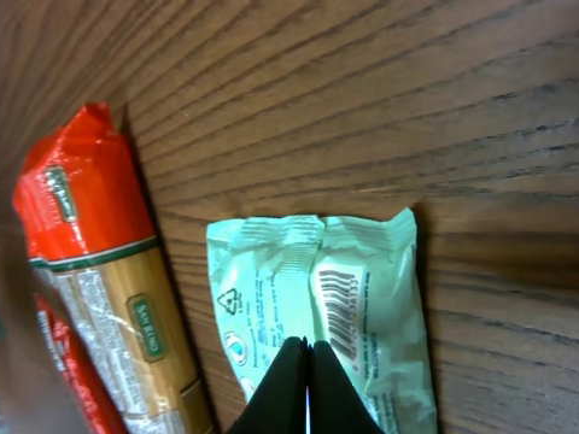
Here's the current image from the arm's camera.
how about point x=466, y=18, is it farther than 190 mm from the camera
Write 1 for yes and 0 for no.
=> 0
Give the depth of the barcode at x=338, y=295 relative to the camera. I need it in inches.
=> 4.2 in
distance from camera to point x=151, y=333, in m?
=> 0.188 m
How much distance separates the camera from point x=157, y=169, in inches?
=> 7.1 in
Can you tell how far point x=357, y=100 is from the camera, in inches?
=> 4.2 in
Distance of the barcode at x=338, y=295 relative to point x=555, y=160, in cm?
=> 6.1 cm
